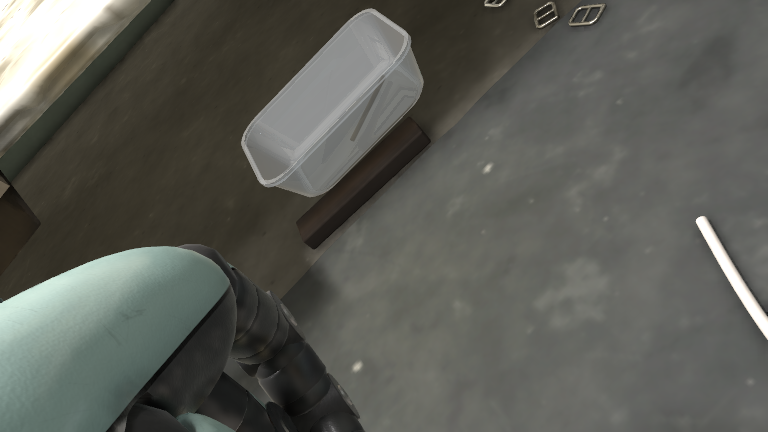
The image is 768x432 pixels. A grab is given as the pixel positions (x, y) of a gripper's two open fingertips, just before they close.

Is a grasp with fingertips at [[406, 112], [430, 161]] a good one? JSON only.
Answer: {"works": false, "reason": "off_balance"}

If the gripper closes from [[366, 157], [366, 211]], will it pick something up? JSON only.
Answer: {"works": true}

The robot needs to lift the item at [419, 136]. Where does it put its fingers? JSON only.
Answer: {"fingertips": [[384, 133], [402, 185]]}

